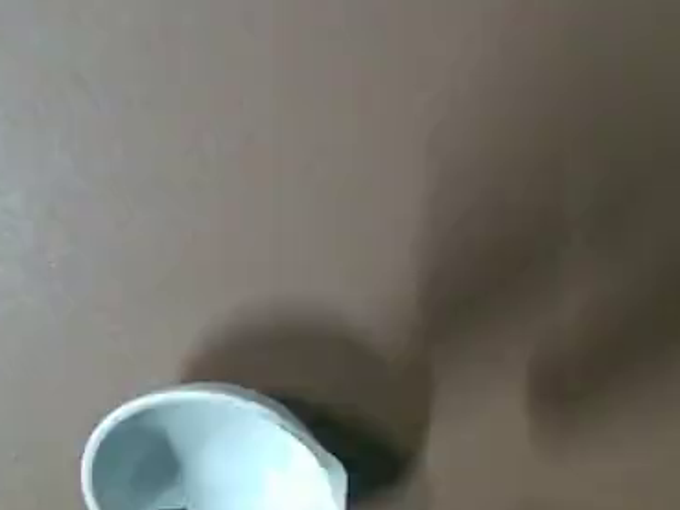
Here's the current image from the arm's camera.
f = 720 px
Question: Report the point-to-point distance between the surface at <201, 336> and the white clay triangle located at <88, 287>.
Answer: Not visible

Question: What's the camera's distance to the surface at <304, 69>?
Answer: 145 mm

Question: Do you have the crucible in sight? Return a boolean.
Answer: True

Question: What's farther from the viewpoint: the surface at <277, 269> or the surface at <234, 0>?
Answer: The surface at <277, 269>

